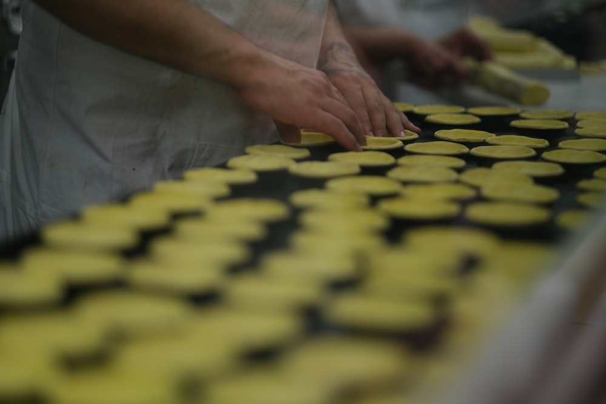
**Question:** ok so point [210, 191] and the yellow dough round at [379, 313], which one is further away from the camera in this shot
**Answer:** Point [210, 191] is the farther one.

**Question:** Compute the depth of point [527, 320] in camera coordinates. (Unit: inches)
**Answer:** About 32.7 in from the camera.

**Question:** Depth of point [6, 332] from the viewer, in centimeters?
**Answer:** Looks like 87.5 cm.

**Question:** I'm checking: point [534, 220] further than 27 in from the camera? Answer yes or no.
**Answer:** Yes

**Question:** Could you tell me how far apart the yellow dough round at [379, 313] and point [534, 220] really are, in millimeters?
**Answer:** I'd say 273 mm.

